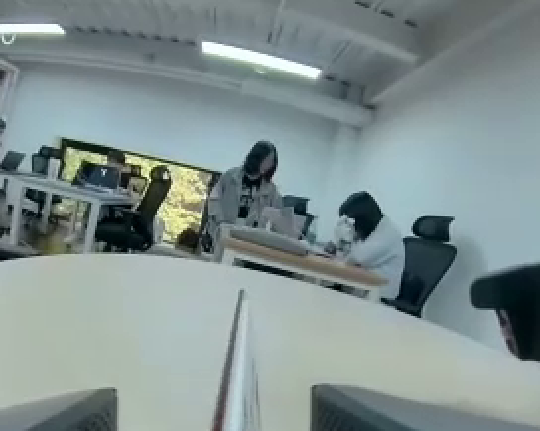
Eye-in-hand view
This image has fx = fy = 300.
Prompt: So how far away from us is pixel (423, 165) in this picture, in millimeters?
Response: 2375 mm

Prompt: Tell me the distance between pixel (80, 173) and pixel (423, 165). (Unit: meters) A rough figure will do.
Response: 2.91 m

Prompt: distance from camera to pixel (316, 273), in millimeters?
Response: 1244 mm

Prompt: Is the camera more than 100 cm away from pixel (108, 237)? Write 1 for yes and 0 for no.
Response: 1

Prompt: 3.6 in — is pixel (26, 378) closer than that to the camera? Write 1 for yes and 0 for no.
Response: 0

